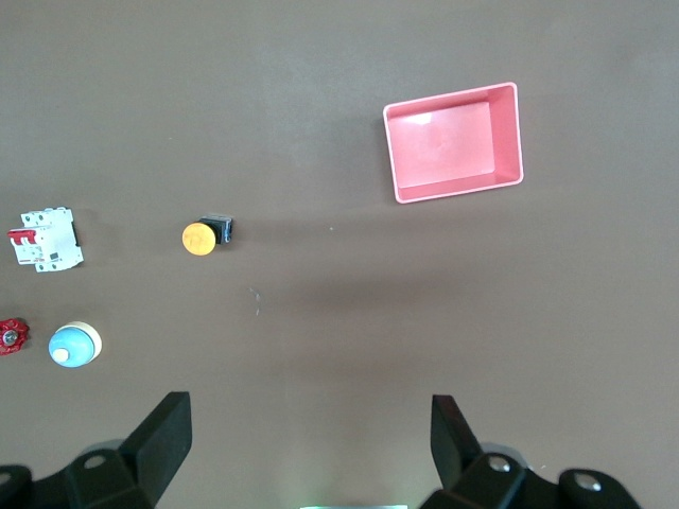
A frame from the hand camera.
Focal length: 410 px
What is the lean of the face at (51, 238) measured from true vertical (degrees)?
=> 13°
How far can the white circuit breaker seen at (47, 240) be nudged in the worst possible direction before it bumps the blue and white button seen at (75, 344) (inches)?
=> 3.3 inches
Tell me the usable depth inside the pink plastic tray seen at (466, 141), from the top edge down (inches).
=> 2.6 inches
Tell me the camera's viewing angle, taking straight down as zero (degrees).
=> 14°
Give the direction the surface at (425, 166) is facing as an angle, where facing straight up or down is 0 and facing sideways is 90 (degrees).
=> 1°
